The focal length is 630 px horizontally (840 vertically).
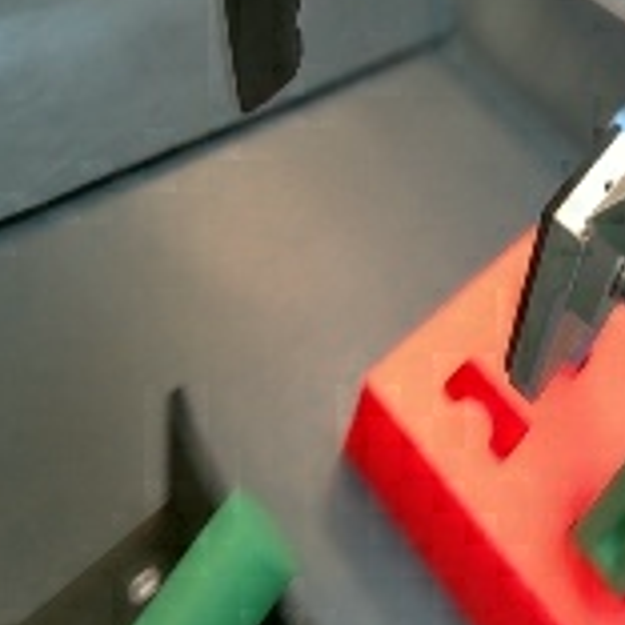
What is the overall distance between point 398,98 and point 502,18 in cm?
12.3

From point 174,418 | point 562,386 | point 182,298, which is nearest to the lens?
point 174,418

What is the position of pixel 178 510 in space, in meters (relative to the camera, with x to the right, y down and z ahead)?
(-0.061, 0.068, 0.291)

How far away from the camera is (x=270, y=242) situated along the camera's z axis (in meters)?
0.41

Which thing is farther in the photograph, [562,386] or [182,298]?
[182,298]

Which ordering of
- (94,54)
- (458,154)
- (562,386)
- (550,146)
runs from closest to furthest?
(562,386), (94,54), (458,154), (550,146)

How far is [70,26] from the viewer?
391mm

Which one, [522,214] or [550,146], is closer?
[522,214]

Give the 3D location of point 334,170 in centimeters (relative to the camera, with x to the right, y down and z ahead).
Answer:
(1.7, -7.8, 46.1)

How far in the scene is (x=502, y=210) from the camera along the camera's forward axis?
47.8 centimetres

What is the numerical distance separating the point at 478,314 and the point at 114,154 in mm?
239

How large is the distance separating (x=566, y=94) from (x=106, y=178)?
382 mm

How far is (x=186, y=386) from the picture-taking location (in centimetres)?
34.4

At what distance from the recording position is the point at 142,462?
12.50 inches

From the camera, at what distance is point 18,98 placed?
0.37 metres

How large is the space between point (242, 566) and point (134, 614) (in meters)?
0.09

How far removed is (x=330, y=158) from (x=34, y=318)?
222 mm

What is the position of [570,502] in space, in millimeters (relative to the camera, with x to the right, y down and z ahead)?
(125, 69, 292)

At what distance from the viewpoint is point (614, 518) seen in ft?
0.86

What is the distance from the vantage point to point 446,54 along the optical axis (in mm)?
582

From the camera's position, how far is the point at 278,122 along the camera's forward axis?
0.48 metres

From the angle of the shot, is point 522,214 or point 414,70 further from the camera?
point 414,70

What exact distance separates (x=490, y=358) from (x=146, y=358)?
18.7cm
